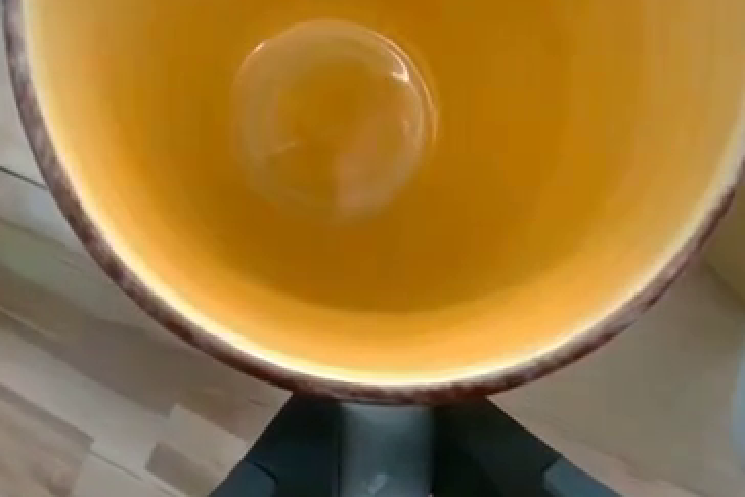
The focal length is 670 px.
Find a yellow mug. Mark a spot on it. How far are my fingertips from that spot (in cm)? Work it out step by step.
Where the fingertips would meet: at (386, 405), depth ≈ 10.9 cm
Yellow mug: at (389, 129), depth ≈ 14.2 cm
Ahead = object depth − fingertip depth = 14.2 − 10.9 = 3.3 cm
Right of the fingertips ≈ 0.4 cm
Down from the fingertips ≈ -5.3 cm
Total distance = √(ahead² + right² + down²) = √(3.3² + 0.4² + (-5.3)²) = 6.3 cm
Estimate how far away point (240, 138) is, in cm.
13.9
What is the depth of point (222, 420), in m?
0.39
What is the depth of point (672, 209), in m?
0.08
